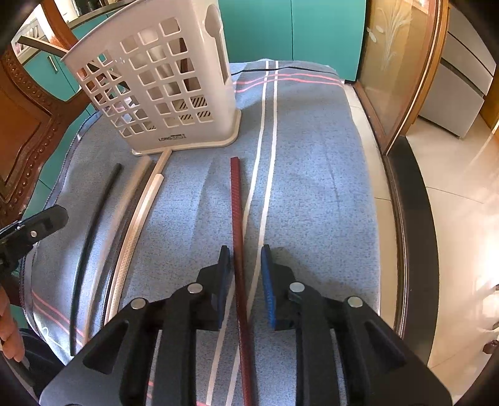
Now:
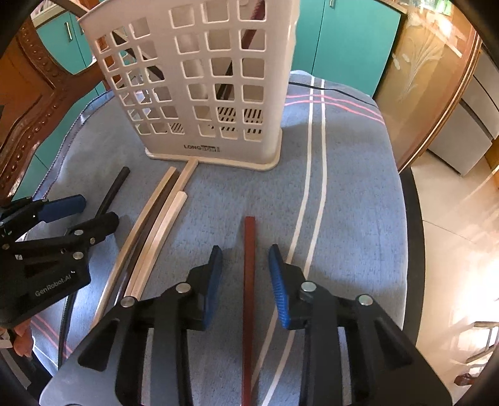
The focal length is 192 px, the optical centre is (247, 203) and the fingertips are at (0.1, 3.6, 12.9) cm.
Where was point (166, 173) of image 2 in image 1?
[145, 162]
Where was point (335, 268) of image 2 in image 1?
[291, 215]
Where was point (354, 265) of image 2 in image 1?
[310, 209]
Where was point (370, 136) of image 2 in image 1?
[322, 97]
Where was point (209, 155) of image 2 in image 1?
[179, 143]
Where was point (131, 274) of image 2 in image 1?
[120, 252]
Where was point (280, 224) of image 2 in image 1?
[237, 184]
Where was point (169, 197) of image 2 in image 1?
[149, 181]
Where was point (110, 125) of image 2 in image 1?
[102, 137]
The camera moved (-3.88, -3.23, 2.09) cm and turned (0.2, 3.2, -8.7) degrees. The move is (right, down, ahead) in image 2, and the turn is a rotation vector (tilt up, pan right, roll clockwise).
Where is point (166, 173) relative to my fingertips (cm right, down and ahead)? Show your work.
Match in image 1: (145, 162)
Lens distortion: too large to triangulate
Estimated depth ≈ 15.7 cm
Right of the camera ≈ -7.1 cm
Down from the camera ≈ -2.6 cm
From the fingertips = (right, down, depth) − fingertips = (-7.1, -2.6, 15.7) − (0.1, 3.6, 12.9) = (-7.2, -6.2, 2.8) cm
Would the fingertips close on that exact spot? no
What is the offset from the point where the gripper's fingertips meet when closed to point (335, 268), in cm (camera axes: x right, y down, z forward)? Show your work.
Match in image 1: (291, 215)
Lens distortion: too large to triangulate
Estimated depth ≈ 11.6 cm
Right of the camera ≈ 6.0 cm
Down from the camera ≈ 4.4 cm
From the fingertips = (right, down, depth) − fingertips = (6.0, 4.4, 11.6) − (0.1, 3.6, 12.9) = (5.9, 0.8, -1.3) cm
Would the fingertips close on that exact spot? no
